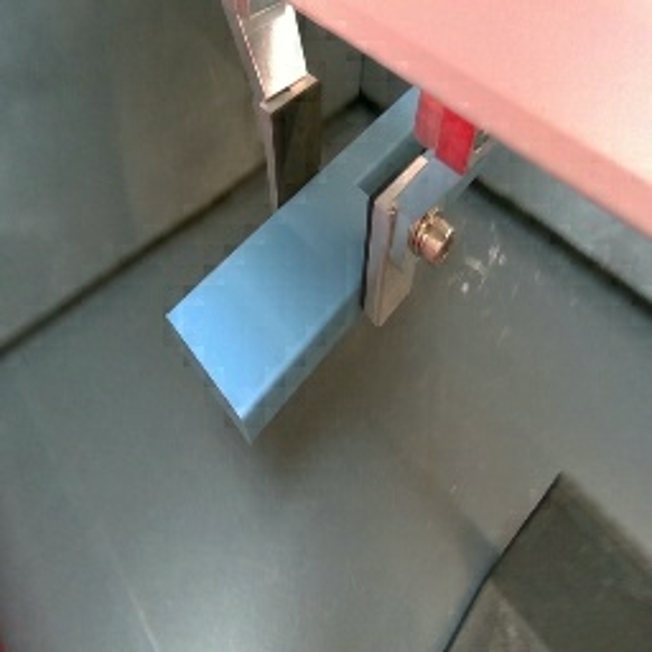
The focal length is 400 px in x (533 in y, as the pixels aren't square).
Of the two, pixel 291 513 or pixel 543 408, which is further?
pixel 543 408

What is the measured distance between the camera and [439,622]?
148mm

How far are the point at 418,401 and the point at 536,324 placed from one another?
7.7cm

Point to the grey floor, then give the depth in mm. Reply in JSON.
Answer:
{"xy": [154, 510], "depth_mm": 166}

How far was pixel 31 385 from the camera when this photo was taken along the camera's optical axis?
191mm

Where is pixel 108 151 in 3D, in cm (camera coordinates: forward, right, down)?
(21.1, -11.2, -7.0)

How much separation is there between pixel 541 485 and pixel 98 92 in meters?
0.260

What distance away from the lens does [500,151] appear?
24.4cm

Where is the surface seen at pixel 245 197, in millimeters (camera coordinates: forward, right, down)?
(254, -46, -62)

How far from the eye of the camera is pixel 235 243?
0.235 metres

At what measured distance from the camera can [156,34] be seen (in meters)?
0.219

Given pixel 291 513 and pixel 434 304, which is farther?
pixel 434 304

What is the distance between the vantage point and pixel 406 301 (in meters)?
0.218

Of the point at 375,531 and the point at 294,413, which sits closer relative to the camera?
the point at 375,531

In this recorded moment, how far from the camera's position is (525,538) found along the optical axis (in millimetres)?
141

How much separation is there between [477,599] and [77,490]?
0.542ft

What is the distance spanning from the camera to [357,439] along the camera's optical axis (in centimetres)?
18.1

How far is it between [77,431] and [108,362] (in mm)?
29
